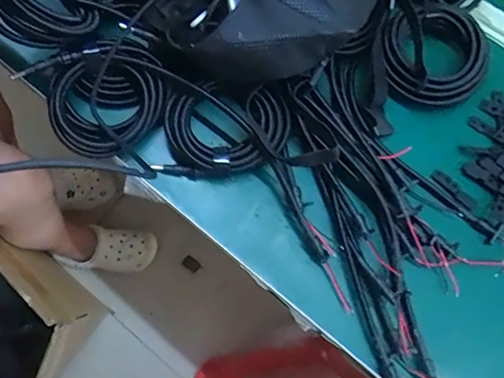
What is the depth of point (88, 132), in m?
0.47
